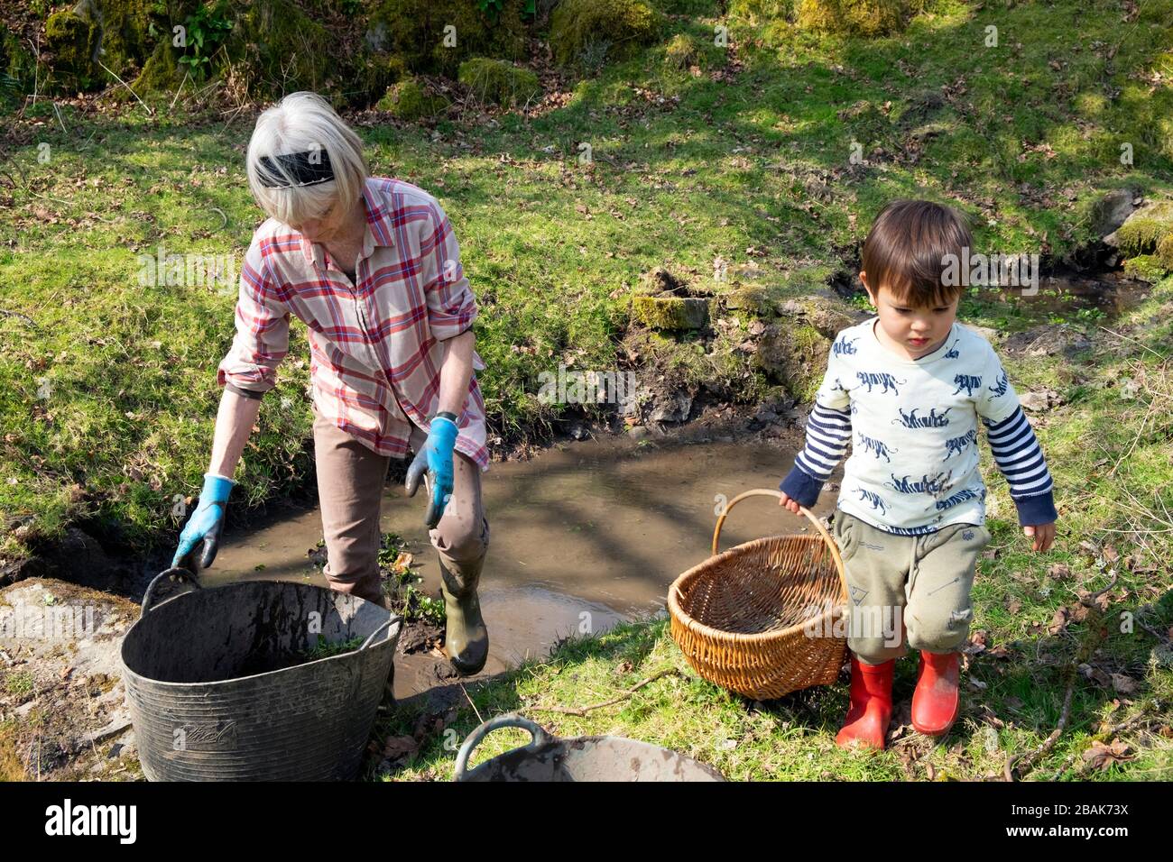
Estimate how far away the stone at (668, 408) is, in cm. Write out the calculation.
Opposite edges: (649, 411), (690, 411)
Physical size ≈ 28.5 cm
Size in the image = 690 - 649 = 41 px
Focal length ≈ 940 px
Depth = focal length × physical size / size in the image = 940 × 28.5 / 41 = 653.4 cm
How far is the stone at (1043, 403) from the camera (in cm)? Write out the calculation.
Opposite edges: (1020, 402), (1063, 400)
Physical size ≈ 25.6 cm
Size in the image = √((1063 - 1020)² + (402 - 400)²) = 43 px
Depth = focal length × physical size / size in the image = 940 × 25.6 / 43 = 559.6 cm
